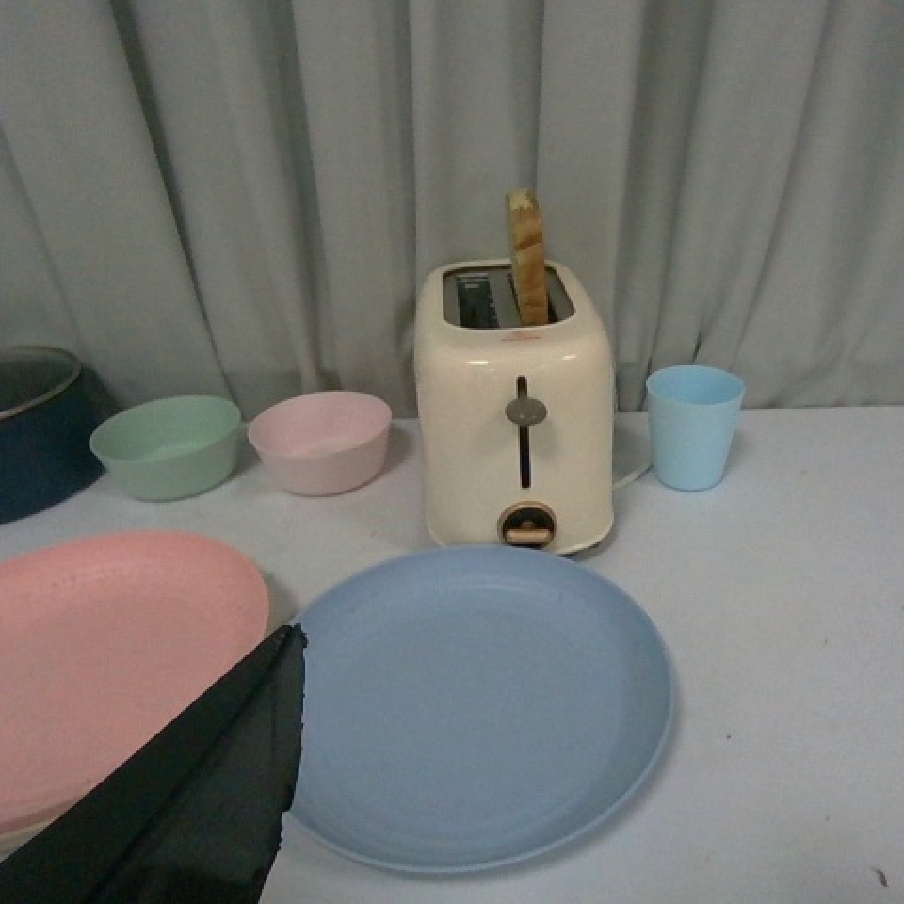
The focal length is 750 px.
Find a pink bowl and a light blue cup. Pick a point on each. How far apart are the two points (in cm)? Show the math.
Pink bowl: pixel (345, 428), depth ≈ 68.3 cm
Light blue cup: pixel (684, 447), depth ≈ 59.0 cm
Gap in the image plane ≈ 28.9 cm
Depth gap = 68.3 - 59.0 = 9.3 cm
Straight-line distance = √(gap in the image plane² + depth gap²) = √(28.9² + 9.3²) = 30.4 cm
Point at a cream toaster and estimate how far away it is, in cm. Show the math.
Position in the image: (516, 403)
Edges: (419, 406), (613, 406)
Size in the image = 613 - 419 = 194 px
True size ≈ 12.6 cm
Distance = focal length × true size / size in the image = 750 × 12.6 / 194 = 48.7 cm
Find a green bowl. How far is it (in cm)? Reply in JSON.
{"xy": [162, 462], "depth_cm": 58.5}
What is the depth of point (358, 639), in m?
0.462
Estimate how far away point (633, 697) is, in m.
0.419
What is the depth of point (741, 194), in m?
0.608
